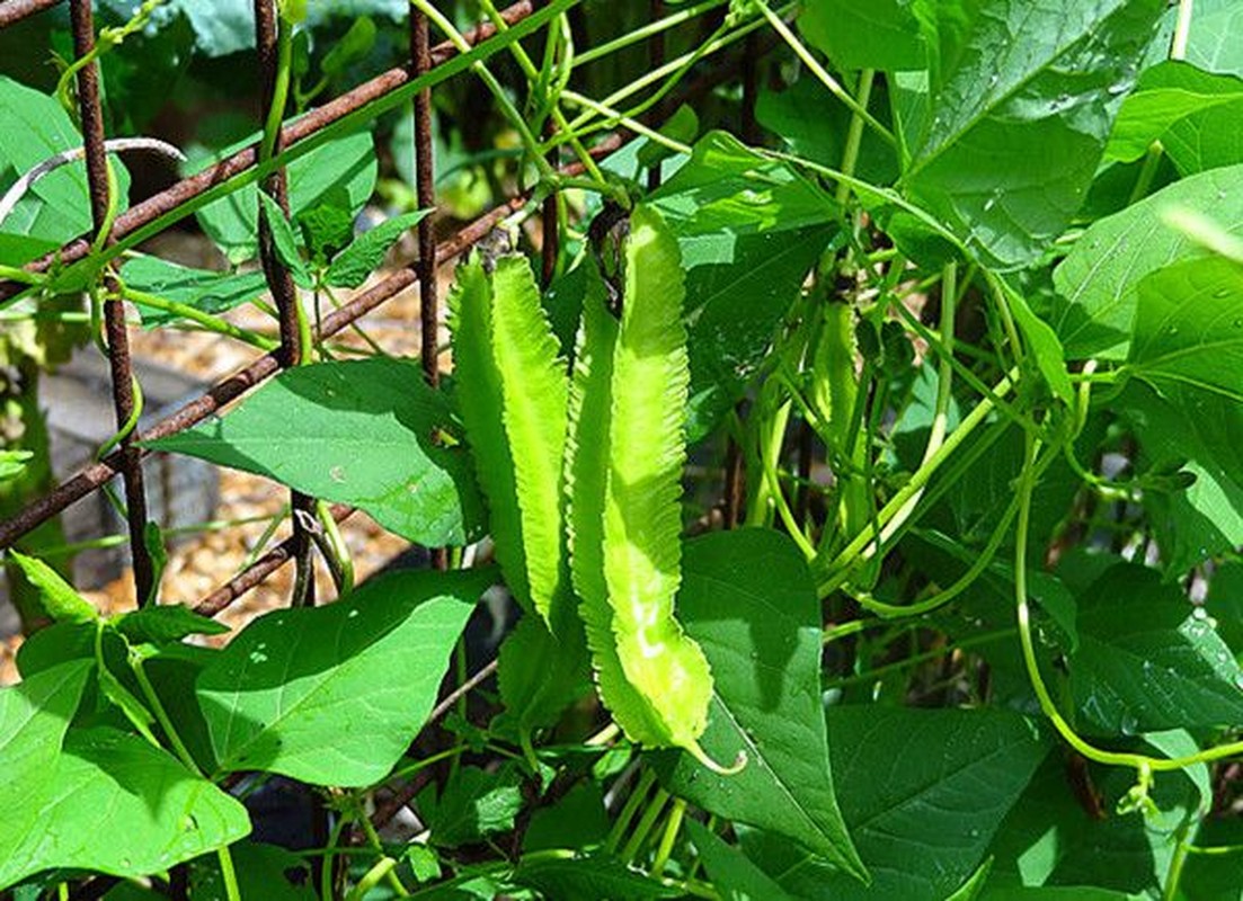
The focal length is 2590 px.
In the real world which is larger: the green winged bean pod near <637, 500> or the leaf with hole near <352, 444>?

the green winged bean pod

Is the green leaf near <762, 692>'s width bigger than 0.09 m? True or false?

false

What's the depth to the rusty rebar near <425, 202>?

about 0.806 m

